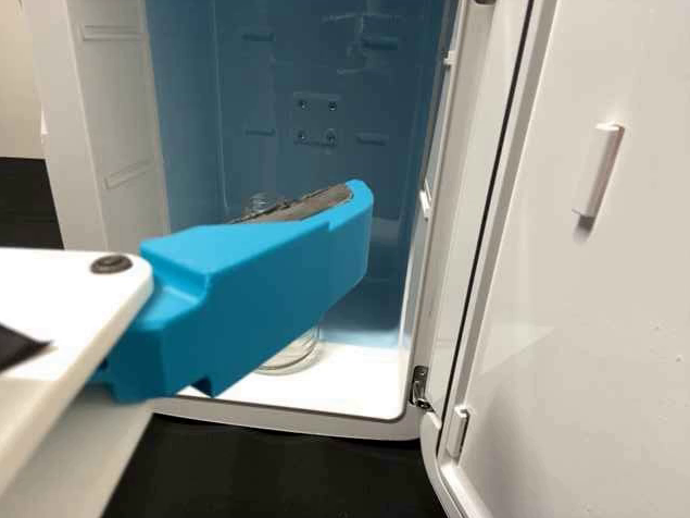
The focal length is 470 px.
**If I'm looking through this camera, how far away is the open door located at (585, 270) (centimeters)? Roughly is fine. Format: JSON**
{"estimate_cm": 19}

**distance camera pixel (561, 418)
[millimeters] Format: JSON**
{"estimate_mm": 209}

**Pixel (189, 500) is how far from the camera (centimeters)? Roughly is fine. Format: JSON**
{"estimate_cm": 32}

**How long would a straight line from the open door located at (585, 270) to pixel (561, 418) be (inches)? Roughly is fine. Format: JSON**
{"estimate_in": 3}

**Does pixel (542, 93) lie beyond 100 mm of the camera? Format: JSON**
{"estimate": true}

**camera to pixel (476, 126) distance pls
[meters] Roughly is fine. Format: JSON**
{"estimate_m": 0.25}

